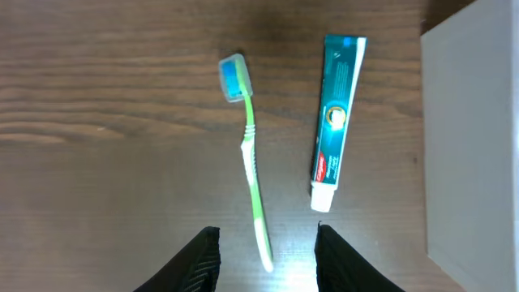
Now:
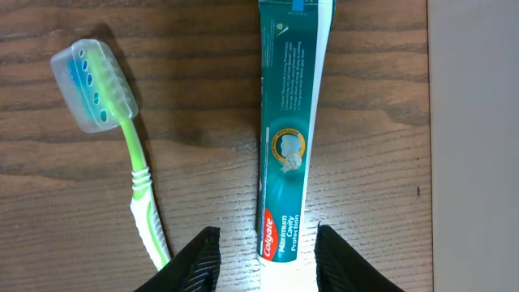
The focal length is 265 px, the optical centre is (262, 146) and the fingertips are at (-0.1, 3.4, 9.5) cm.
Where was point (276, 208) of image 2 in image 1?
[326, 151]
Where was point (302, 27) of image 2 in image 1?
[347, 55]
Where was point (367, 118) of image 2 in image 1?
[383, 109]
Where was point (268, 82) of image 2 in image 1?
[327, 82]
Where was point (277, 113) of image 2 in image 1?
[331, 98]
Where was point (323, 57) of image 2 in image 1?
[357, 71]
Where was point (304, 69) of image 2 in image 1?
[347, 77]
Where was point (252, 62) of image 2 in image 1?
[318, 72]
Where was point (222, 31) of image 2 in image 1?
[303, 55]
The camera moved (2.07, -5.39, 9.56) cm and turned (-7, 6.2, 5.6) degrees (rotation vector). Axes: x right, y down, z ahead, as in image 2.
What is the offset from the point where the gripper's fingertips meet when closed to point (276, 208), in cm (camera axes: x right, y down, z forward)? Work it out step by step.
Same point in image 1: (326, 151)
Lens distortion: small
With the camera's turn undone = (326, 151) rotated by (7, -6.2, -5.6) degrees = (295, 114)
Disparity in y = 114 − 208 = -94 px
Pixels from centre = 114 − 146 = -32 px
Depth = (focal length × move down − pixels from centre × move ahead) ÷ disparity = (265 × (-5.39) − (-32) × 9.56) ÷ (-94) = (-1428.35 − (-305.92)) ÷ (-94) = -1122.43 ÷ (-94) = 11.9 cm
Right of the camera = (x − centre x) × depth ÷ focal length = (276 − 262) × 11.9 ÷ 265 = 0.6 cm
Down from the camera = (y − centre y) × depth ÷ focal length = (208 − 146) × 11.9 ÷ 265 = 2.8 cm
Offset = (right, down, depth) − fingertips = (0.6, 2.8, 11.9) − (-0.1, 3.4, 9.5) = (0.7, -0.6, 2.4) cm
Is that point where the fingertips would close? no
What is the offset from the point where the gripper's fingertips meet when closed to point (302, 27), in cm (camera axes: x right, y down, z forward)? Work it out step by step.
Same point in image 1: (347, 55)
Lens distortion: small
With the camera's turn undone = (347, 55) rotated by (7, -6.2, -5.6) degrees = (309, 13)
Disparity in y = 13 − 27 = -14 px
Pixels from centre = 13 − 146 = -133 px
Depth = (focal length × move down − pixels from centre × move ahead) ÷ disparity = (265 × (-5.39) − (-133) × 9.56) ÷ (-14) = (-1428.35 − (-1271.48)) ÷ (-14) = -156.87 ÷ (-14) = 11.2 cm
Right of the camera = (x − centre x) × depth ÷ focal length = (302 − 262) × 11.2 ÷ 265 = 1.7 cm
Down from the camera = (y − centre y) × depth ÷ focal length = (27 − 146) × 11.2 ÷ 265 = -5.0 cm
Offset = (right, down, depth) − fingertips = (1.7, -5.0, 11.2) − (-0.1, 3.4, 9.5) = (1.8, -8.4, 1.7) cm
Is that point where the fingertips would close? no
